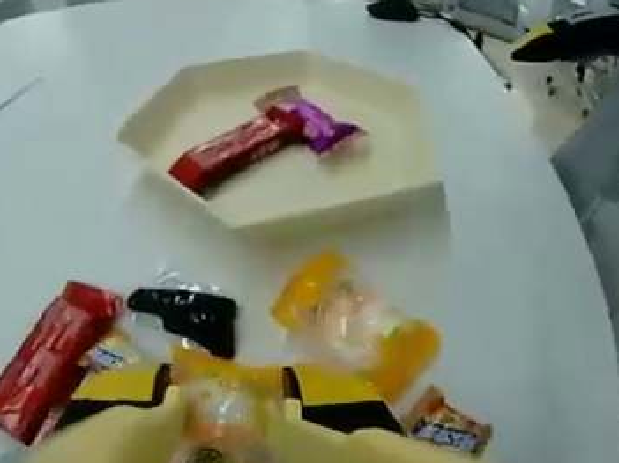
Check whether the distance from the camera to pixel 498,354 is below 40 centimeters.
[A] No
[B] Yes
[B]
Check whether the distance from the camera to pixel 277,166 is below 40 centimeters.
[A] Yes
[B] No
[A]
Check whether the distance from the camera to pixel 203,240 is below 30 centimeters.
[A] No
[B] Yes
[B]
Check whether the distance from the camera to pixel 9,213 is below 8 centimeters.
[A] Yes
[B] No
[B]
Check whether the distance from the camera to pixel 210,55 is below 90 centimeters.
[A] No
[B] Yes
[B]
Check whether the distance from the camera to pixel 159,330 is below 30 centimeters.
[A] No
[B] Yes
[B]
